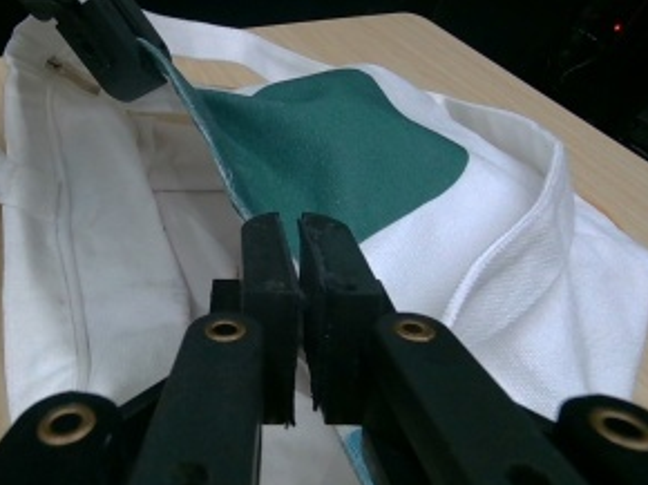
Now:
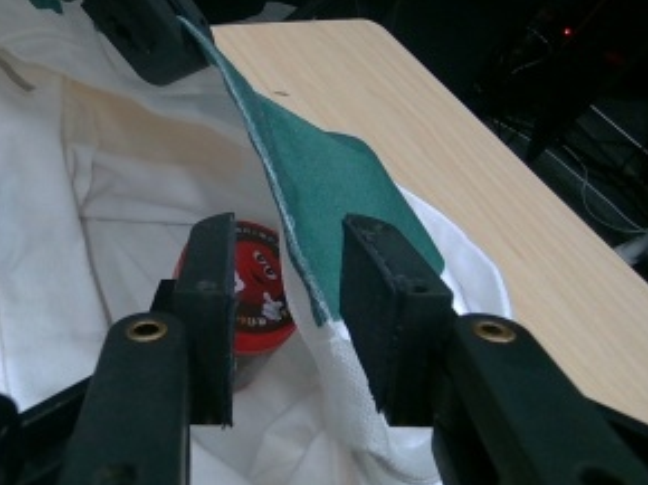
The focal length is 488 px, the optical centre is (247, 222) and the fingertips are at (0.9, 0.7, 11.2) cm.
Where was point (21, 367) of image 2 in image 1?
[98, 312]
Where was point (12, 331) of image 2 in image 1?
[89, 280]
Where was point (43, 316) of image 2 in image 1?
[119, 267]
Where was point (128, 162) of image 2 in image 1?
[188, 130]
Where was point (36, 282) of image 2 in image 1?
[112, 238]
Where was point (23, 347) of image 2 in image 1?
[100, 294]
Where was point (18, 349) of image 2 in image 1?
[96, 296]
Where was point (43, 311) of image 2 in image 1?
[119, 263]
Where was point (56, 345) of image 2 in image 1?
[132, 292]
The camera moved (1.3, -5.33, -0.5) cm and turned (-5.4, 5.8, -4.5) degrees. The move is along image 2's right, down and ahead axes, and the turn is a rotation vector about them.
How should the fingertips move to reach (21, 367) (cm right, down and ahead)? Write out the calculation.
In image 1: (98, 312)
Lens distortion: small
Without the rotation = (98, 312) rotated by (5.4, -5.8, 4.5) degrees = (39, 253)
Shift in y = 253 - 367 = -114 px
Pixels from centre = 253 - 222 = 31 px
Depth = (focal length * move down - pixels from centre * move ahead) / shift = (488 * (-5.33) - 31 * (-0.5)) / (-114) = (-2601.04 - (-15.5)) / (-114) = -2585.54 / (-114) = 22.7 cm
Right of the camera = (x - centre x) * depth / focal length = (21 - 247) * 22.7 / 488 = -10.5 cm
Down from the camera = (y - centre y) * depth / focal length = (367 - 222) * 22.7 / 488 = 6.7 cm
Offset = (right, down, depth) - fingertips = (-10.5, 6.7, 22.7) - (0.9, 0.7, 11.2) = (-11.4, 6.0, 11.5) cm
Between the fingers? no
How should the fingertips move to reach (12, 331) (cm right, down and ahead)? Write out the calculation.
In image 1: (89, 280)
Lens distortion: small
Without the rotation = (89, 280) rotated by (5.4, -5.8, 4.5) degrees = (31, 220)
Shift in y = 220 - 331 = -111 px
Pixels from centre = 220 - 222 = -2 px
Depth = (focal length * move down - pixels from centre * move ahead) / shift = (488 * (-5.33) - (-2) * (-0.5)) / (-111) = (-2601.04 - 1) / (-111) = -2602.04 / (-111) = 23.4 cm
Right of the camera ~ -11.4 cm
Down from the camera ~ 5.3 cm
Offset = (right, down, depth) - fingertips = (-11.4, 5.3, 23.4) - (0.9, 0.7, 11.2) = (-12.3, 4.6, 12.2) cm
Between the fingers? no
